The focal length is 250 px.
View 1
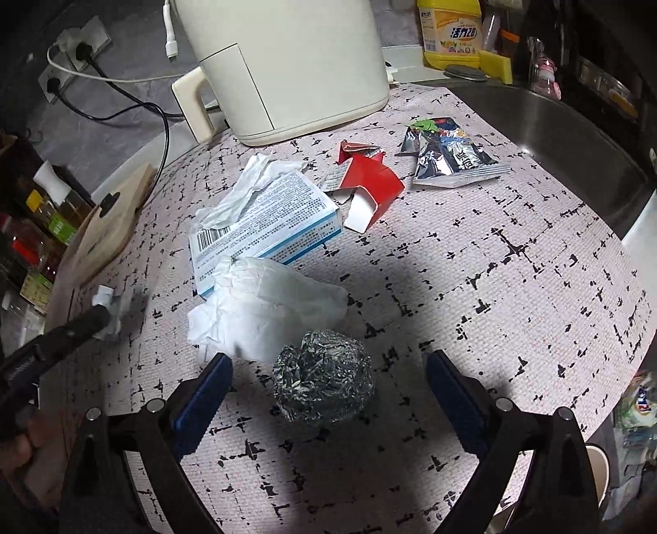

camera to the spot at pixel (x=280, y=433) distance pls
The depth is 4.6 inches.
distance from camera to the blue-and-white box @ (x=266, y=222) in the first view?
Its depth is about 6.3 inches.
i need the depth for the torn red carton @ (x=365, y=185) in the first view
Depth: 6.0 inches.
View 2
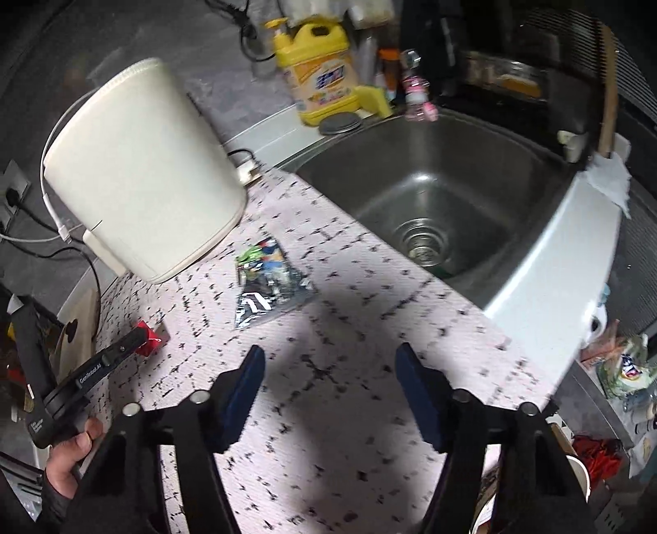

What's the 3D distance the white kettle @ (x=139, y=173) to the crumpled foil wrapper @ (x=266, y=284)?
Estimated: 7.1 inches.
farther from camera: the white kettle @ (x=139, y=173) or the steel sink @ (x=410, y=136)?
The farther one is the steel sink.
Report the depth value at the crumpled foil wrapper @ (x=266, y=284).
8.5 inches from the camera.
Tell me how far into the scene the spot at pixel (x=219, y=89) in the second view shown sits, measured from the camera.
13.2 inches or so.
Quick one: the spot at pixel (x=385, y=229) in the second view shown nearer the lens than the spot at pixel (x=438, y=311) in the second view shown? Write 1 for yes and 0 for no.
0
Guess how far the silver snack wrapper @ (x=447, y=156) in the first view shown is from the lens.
6.2 inches.
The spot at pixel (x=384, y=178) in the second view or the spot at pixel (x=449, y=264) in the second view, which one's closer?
The spot at pixel (x=449, y=264) in the second view is in front.
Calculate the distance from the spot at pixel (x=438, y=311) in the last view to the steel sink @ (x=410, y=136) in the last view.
About 15.1 inches.
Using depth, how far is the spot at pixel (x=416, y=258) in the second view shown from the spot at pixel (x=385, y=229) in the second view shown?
Roughly 3.1 inches in a straight line.
